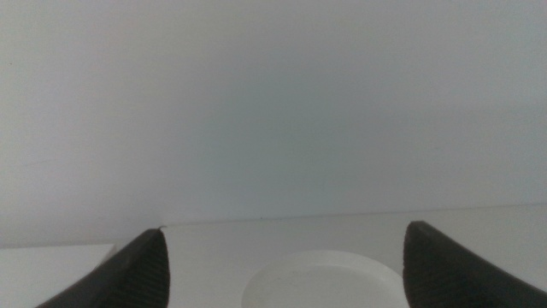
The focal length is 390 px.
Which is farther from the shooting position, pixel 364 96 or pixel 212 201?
pixel 212 201

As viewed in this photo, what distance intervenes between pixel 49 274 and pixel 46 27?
0.35 m

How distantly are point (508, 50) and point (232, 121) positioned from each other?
438 mm

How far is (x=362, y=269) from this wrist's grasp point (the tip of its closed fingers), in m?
0.40

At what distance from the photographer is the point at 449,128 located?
24.76 inches

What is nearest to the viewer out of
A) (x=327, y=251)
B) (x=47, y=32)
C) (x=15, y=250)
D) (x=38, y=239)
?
(x=327, y=251)

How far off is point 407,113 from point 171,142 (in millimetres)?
381

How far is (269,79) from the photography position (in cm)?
59.5

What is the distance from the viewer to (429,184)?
0.66 meters

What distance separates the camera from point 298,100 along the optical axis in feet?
1.99

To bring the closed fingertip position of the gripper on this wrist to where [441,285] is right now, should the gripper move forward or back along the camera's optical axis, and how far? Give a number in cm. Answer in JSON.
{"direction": "back", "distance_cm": 2.3}

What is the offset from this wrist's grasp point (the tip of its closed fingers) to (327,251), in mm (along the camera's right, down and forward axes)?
(62, 97, 389)

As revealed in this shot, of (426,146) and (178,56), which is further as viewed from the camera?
(426,146)

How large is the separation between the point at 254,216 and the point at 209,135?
162 millimetres

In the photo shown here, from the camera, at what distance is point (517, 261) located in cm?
49.5

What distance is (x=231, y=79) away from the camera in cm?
59.3

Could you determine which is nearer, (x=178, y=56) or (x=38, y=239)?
(x=178, y=56)

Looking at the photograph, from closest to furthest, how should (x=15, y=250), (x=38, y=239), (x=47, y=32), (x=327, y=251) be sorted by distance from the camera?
(x=327, y=251)
(x=47, y=32)
(x=15, y=250)
(x=38, y=239)

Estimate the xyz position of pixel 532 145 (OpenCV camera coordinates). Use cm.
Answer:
(42.1, -1.7, 64.1)

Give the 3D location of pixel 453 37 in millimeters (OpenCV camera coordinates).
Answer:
(264, -178, 584)

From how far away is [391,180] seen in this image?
655 millimetres

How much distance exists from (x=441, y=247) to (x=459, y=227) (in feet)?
1.82

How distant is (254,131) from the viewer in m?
0.62

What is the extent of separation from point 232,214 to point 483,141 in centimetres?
43.4

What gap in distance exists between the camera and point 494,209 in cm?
64.4

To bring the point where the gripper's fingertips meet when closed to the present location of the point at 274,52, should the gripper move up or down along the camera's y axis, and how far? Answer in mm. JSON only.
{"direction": "up", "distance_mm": 184}

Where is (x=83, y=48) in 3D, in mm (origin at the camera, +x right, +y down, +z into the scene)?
(-285, -158, 571)
